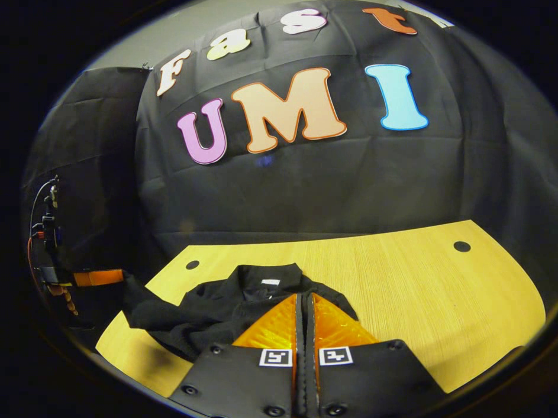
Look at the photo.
The camera sees point (x=458, y=176) at a depth of 17.6 inches.
The camera sees point (x=428, y=116) at a depth of 17.0 inches.
The camera sees point (x=181, y=198) at a depth of 37.9 inches.
The camera sees point (x=142, y=272) at a depth of 38.8 inches.
The camera sees point (x=276, y=166) at a depth of 28.4 inches.
The camera sees point (x=386, y=109) at a depth of 19.4 inches.
